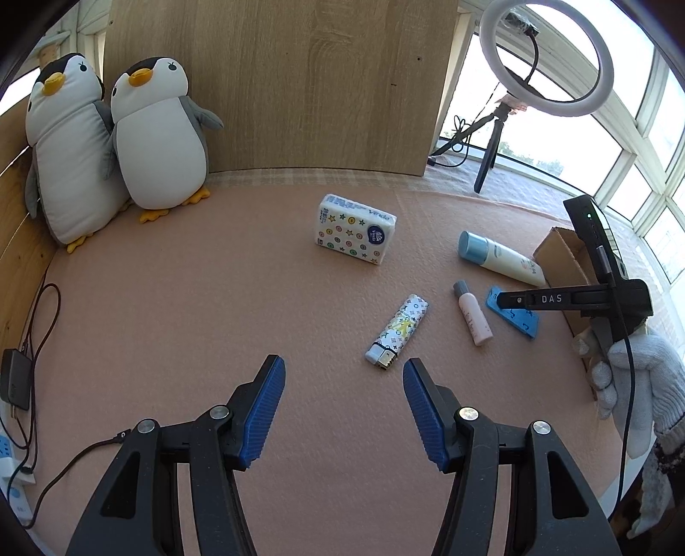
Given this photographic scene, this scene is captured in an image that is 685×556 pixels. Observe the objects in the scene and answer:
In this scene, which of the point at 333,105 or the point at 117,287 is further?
the point at 333,105

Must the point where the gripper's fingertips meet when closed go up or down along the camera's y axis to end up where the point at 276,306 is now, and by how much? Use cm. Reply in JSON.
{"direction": "up", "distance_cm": 2.1}

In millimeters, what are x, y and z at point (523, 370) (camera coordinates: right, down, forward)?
(192, 84, 225)

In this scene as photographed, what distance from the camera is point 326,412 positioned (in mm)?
186

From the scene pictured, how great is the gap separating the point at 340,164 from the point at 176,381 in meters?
0.37

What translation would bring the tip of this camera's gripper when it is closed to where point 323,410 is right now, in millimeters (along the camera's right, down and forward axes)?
(-16, 56, 56)

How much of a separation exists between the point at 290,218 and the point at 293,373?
185mm

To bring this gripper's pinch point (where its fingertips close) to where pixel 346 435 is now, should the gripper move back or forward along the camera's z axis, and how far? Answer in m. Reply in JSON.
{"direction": "forward", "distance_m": 0.047}

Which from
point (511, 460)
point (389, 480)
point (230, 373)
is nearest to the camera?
point (511, 460)

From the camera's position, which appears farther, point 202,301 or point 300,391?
point 202,301

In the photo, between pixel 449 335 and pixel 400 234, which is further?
pixel 400 234

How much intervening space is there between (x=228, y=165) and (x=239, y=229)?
5.97 inches

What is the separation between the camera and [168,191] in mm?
257

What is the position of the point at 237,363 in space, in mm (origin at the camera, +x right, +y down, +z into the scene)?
(-86, 58, 197)

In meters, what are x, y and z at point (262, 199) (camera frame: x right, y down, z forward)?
(-0.106, -0.120, 0.317)

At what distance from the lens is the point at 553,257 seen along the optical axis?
0.963 feet

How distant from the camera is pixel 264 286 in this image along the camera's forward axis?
9.57 inches

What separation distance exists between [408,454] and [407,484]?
1.00 inches

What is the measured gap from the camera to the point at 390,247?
0.971ft

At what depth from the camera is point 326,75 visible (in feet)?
0.90

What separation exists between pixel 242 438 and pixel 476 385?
0.21 meters

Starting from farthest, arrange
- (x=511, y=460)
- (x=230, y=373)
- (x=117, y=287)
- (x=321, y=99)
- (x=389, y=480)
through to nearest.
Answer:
1. (x=321, y=99)
2. (x=117, y=287)
3. (x=230, y=373)
4. (x=389, y=480)
5. (x=511, y=460)

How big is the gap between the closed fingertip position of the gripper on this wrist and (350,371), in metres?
0.08

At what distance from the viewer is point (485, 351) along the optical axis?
23.4 cm

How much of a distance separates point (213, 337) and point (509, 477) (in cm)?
29.7

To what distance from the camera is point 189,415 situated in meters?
0.16

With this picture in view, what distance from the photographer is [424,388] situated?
0.09m
